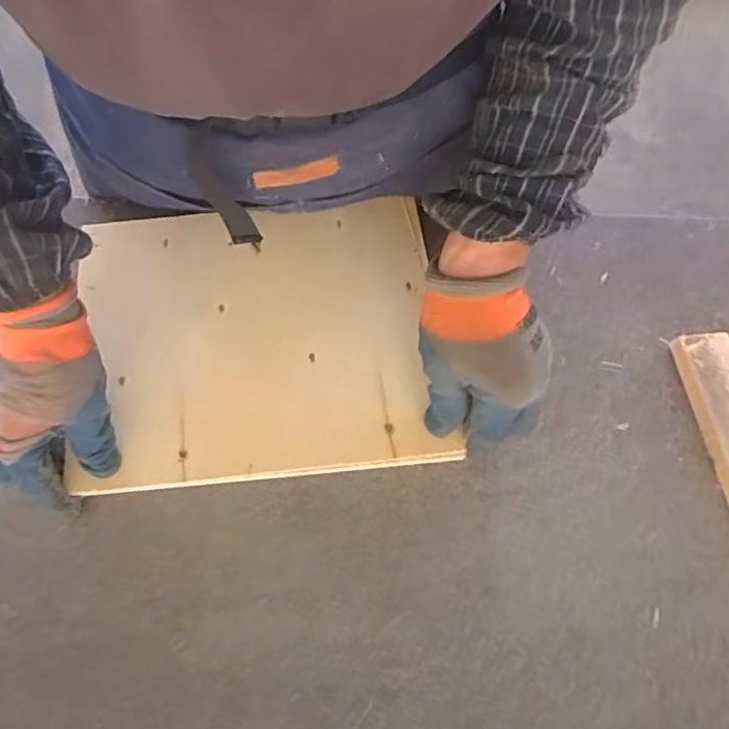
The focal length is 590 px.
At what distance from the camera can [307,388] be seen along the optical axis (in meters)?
0.475

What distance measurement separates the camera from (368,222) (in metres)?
0.514

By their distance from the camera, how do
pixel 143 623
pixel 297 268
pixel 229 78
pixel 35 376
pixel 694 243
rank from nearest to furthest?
pixel 229 78, pixel 35 376, pixel 143 623, pixel 297 268, pixel 694 243

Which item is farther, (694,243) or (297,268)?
(694,243)

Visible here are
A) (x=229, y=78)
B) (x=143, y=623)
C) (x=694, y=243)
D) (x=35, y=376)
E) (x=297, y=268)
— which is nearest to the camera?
(x=229, y=78)

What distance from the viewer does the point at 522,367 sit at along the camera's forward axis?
0.399 metres

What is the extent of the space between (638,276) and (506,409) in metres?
0.220

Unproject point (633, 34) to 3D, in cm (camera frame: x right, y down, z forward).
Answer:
(15.3, -19.1, 32.7)

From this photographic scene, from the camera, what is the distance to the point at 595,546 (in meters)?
0.479

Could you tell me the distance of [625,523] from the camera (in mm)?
485

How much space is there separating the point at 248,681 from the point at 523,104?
42.8 centimetres

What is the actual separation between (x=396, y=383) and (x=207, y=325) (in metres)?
0.162

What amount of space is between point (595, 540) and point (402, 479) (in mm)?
144

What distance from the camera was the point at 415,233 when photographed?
514 mm

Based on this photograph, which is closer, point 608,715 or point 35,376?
point 35,376

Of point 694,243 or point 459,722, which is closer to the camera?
point 459,722

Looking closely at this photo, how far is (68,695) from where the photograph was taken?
1.433 feet

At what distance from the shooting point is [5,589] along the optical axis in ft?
1.468

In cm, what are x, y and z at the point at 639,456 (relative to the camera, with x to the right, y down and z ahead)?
(20.7, 6.3, 49.9)

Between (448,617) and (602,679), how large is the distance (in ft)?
0.345

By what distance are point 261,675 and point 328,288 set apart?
0.938 feet

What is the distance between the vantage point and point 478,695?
45.7 centimetres

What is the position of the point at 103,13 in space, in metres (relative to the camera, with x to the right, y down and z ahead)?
(-0.122, -0.164, 0.240)
